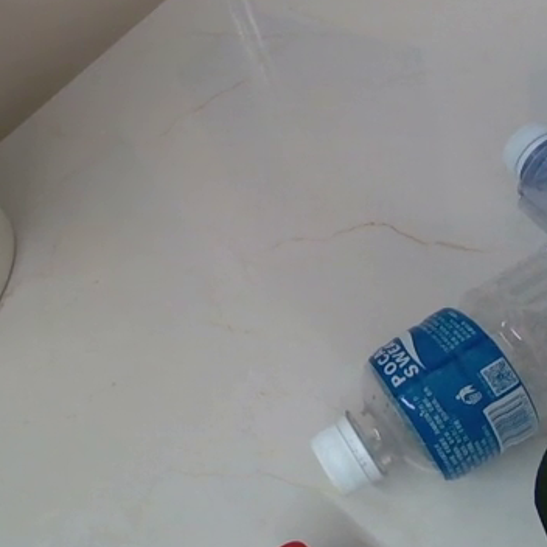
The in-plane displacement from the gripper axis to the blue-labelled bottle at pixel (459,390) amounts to 9.0 centimetres to the right and 9.3 centimetres down.
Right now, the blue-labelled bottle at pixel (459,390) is 17.9 centimetres from the gripper tips.
